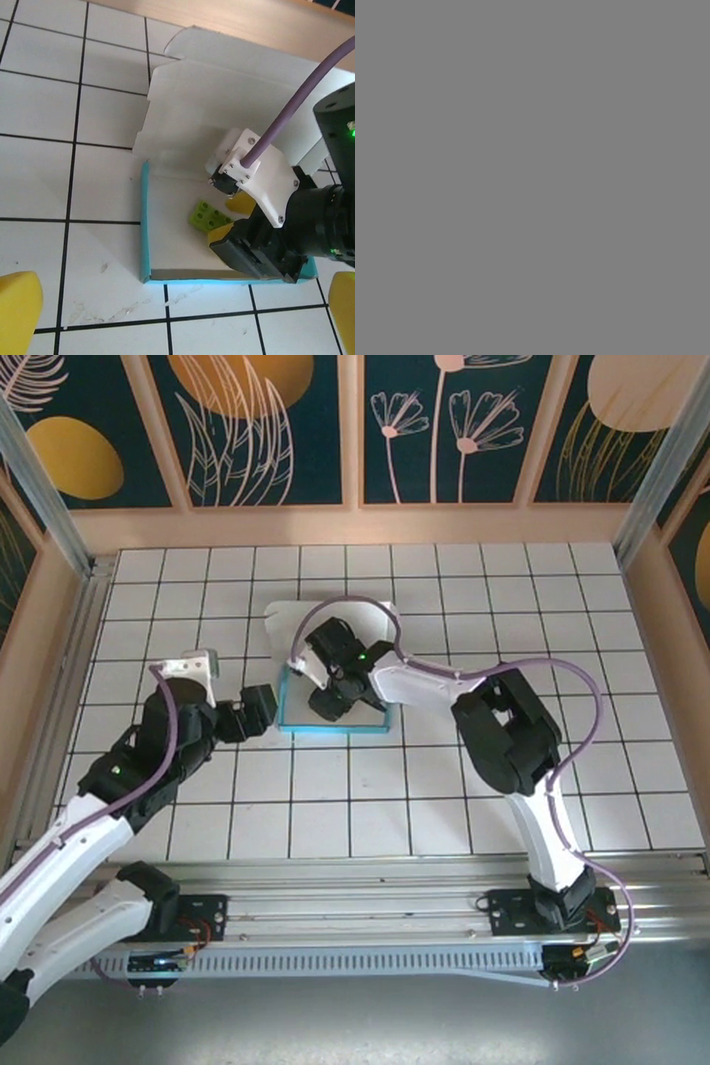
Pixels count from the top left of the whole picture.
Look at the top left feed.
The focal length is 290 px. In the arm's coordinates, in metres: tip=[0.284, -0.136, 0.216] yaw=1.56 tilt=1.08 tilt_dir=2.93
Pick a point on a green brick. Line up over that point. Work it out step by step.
Green brick: pixel (209, 216)
Spot straight below the gripper: (99, 339)
Error right in the picture ≈ 0.105 m
Error up in the picture ≈ 0.130 m
Picture right, in the arm's axes = (cos(yaw), sin(yaw)) = (cos(1.56), sin(1.56)) = (0.011, 1.000)
Picture up, in the arm's axes = (-sin(yaw), cos(yaw)) = (-1.000, 0.011)
Move = error right * picture right + error up * picture up = 0.105 * (0.011, 1.000) + 0.130 * (-1.000, 0.011) = (-0.129, 0.106) m
Goal = tip + move = (0.284, -0.136) + (-0.129, 0.106) = (0.155, -0.030) m
Distance to move = sqrt((-0.129)^2 + 0.106^2) = 0.167 m
Already lined up (within 0.02 m)? 0.167 >= 0.02, so no
